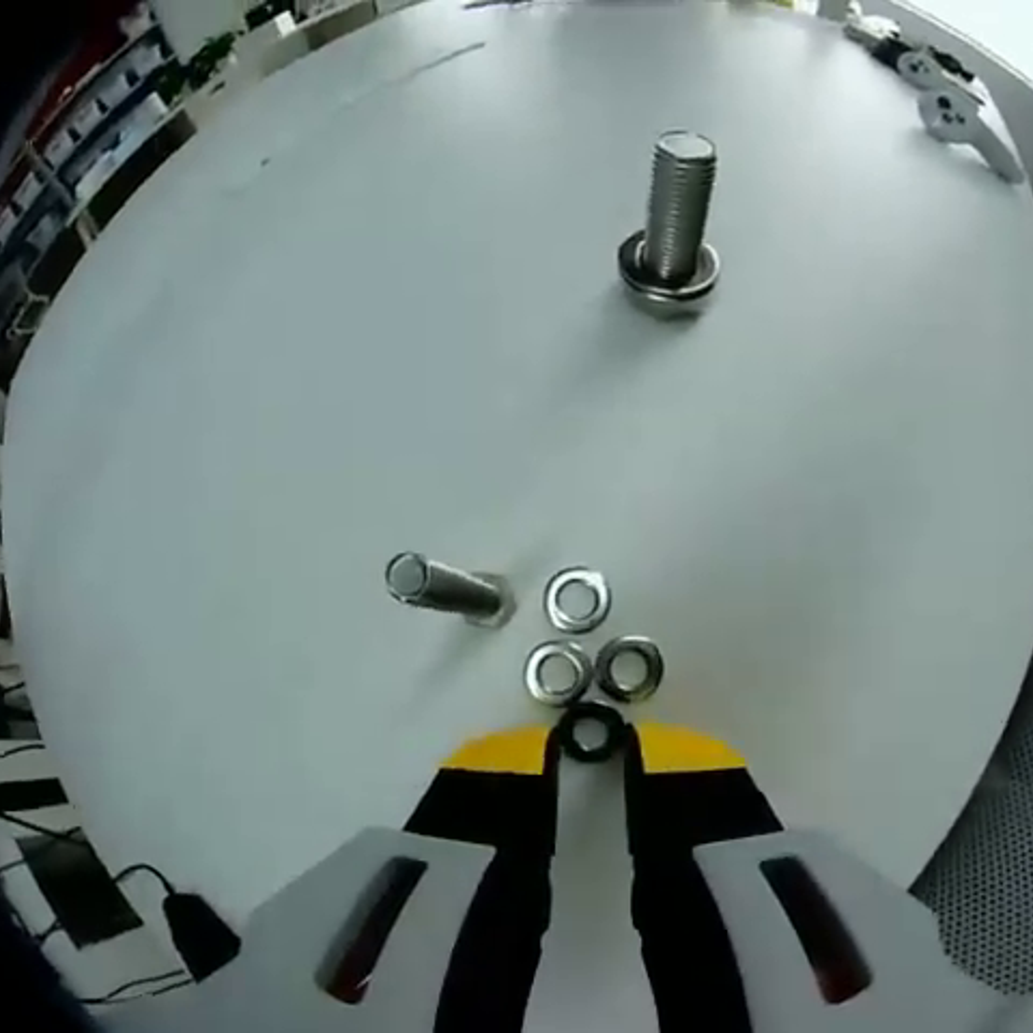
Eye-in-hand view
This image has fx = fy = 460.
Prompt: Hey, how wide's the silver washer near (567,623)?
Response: The silver washer near (567,623) is approximately 1.8 cm in width.

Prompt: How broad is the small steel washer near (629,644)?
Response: To grasp the small steel washer near (629,644), the gripper must open about 1.9 cm.

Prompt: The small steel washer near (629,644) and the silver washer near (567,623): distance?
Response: The distance from the small steel washer near (629,644) to the silver washer near (567,623) is 1.9 cm.

